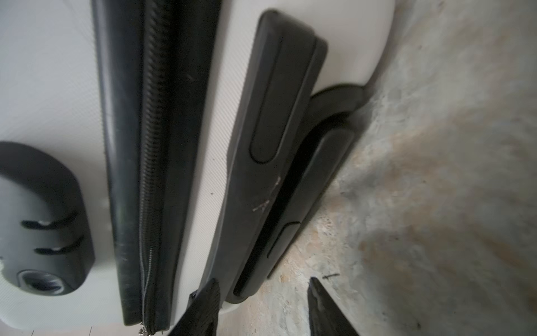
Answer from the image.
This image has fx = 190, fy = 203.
If x runs from the photo's left edge rightward, is the black combination lock's x minus the black handle's x positive? Answer: No
When the black handle is pulled away from the black combination lock, which side of the black handle goes first, right or left? Answer: Right
